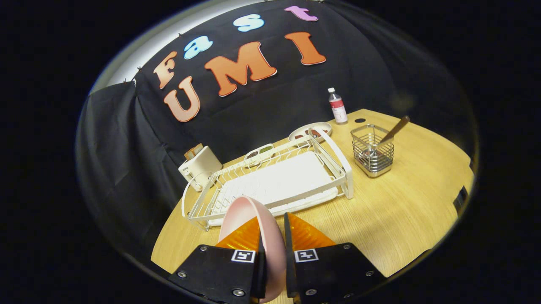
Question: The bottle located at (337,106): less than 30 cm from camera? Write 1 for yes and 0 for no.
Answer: 0

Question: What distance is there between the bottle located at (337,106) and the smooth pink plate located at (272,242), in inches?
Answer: Around 24.6 in.

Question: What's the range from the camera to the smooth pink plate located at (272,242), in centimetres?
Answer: It's roughly 8.3 cm from the lens.

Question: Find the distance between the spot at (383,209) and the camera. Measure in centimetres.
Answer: Somewhere near 17.5 cm.

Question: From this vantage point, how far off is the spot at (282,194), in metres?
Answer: It's 0.340 m away.

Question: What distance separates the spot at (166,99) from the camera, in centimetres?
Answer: Roughly 65.4 cm from the viewpoint.

